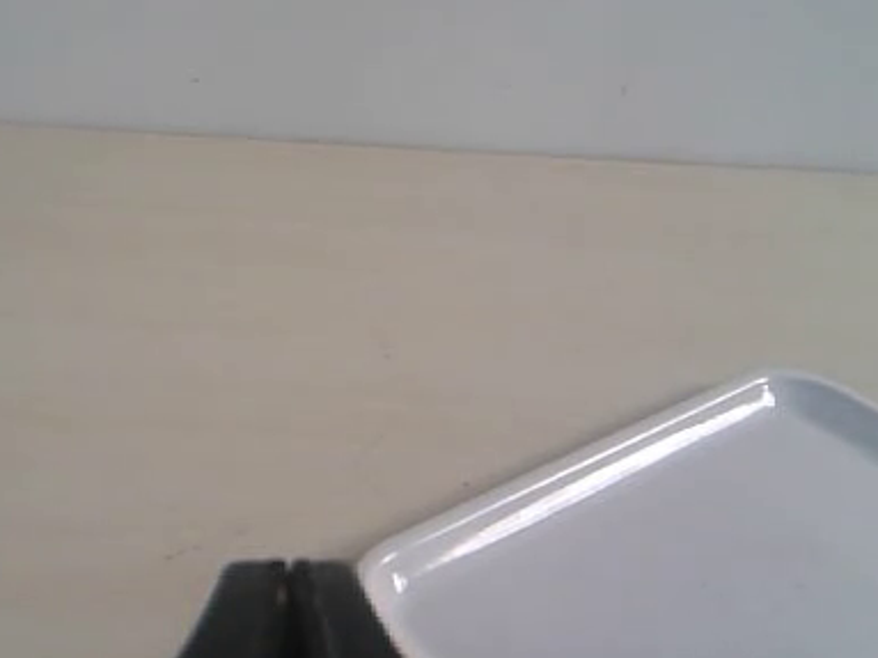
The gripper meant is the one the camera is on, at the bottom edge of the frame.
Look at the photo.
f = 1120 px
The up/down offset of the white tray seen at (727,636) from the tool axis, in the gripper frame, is 147 millimeters down.
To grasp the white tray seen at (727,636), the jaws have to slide right.
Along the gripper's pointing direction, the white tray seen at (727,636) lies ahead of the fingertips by 214 millimeters.
